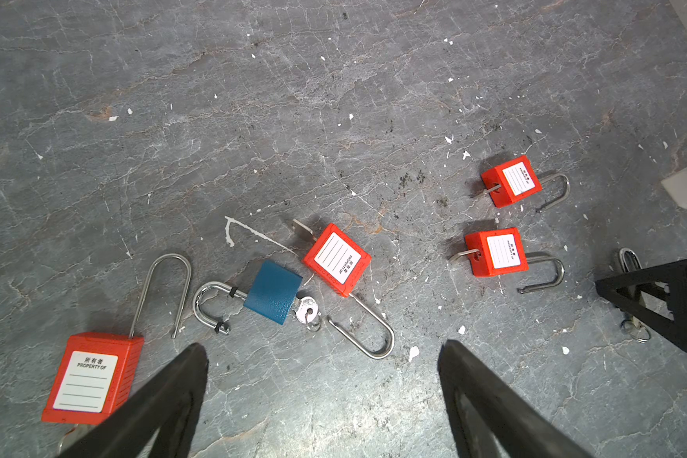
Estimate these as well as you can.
Which lateral side of the blue padlock at pixel 273,292, as seen in the photo, are the fingertips on?
(A) left (B) right

(B)

so is the larger red padlock at pixel 86,379 within 0.3 metres of the fingertips in a straight line or what?
(A) No (B) Yes

(B)

Quick one: in the image, is the larger red padlock at pixel 86,379 down or up from the blue padlock at pixel 273,292?
(A) up (B) down

(B)

